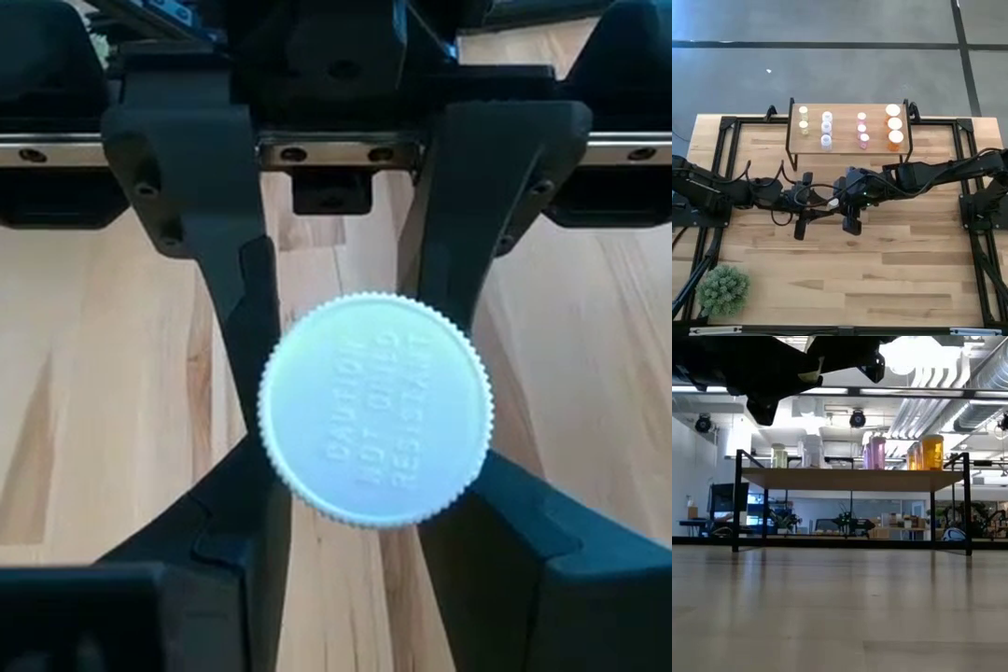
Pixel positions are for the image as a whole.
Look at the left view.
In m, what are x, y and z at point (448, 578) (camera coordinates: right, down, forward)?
(0.016, 0.034, 0.085)

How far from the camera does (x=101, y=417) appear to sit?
0.349 metres

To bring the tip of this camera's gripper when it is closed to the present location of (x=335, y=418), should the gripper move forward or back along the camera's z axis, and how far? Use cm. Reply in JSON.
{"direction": "back", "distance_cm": 4.1}

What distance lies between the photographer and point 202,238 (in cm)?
12.0

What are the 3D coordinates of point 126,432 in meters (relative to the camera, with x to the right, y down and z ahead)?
(-0.122, 0.056, 0.344)

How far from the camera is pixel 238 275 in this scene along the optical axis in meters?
0.120

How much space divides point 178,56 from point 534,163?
0.074 meters

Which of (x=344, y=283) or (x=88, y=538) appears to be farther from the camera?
(x=344, y=283)

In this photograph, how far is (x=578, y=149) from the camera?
0.124m

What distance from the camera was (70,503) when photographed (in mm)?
327

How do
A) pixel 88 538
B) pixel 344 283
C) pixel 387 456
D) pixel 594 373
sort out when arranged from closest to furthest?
1. pixel 387 456
2. pixel 88 538
3. pixel 594 373
4. pixel 344 283

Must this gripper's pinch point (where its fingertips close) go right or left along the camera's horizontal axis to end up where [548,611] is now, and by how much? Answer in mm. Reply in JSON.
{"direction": "right", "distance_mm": 16}

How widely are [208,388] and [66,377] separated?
0.091m

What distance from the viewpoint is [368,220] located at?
1.310ft

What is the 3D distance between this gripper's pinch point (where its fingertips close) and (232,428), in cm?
24.2

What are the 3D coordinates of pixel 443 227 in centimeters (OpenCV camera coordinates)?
(2.1, -2.1, 12.0)

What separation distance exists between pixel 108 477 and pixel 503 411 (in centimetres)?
22.2

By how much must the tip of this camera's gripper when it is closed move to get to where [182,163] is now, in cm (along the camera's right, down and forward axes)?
(-3.5, -5.3, 0.8)

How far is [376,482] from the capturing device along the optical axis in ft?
0.220

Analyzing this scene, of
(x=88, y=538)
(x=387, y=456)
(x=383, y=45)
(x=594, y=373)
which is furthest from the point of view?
(x=594, y=373)

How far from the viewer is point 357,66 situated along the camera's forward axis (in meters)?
0.120

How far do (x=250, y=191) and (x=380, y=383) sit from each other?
2.51 inches

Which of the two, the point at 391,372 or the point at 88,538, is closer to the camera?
the point at 391,372

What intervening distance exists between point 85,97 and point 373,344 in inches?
3.31

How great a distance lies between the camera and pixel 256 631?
6.7 cm

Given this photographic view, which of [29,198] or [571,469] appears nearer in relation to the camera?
[29,198]
